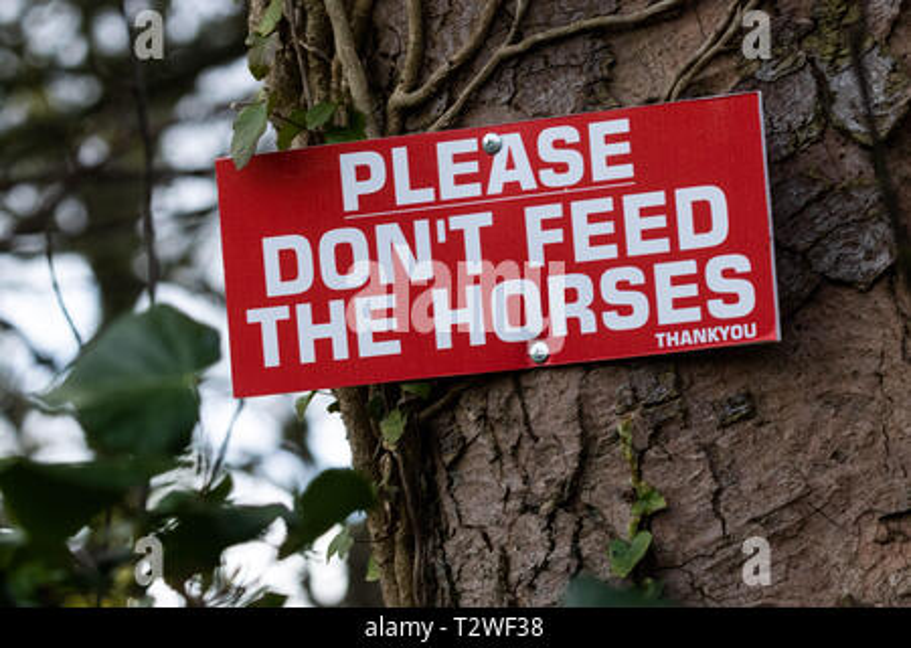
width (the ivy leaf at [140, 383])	6.5 centimeters.
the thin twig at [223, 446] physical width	0.4 centimeters.
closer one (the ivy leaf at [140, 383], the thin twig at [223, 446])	The ivy leaf.
